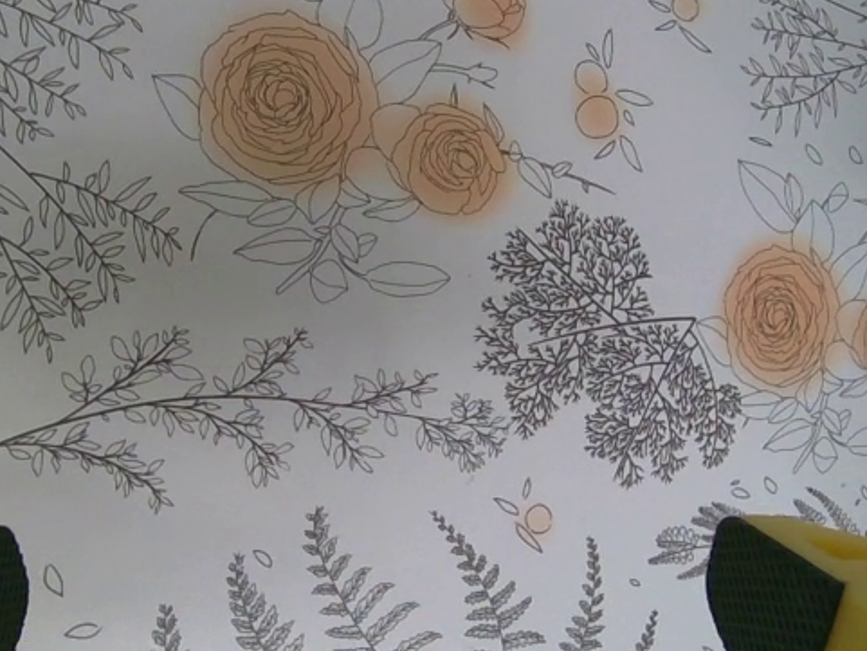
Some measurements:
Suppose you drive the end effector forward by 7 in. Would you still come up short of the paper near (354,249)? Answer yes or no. No
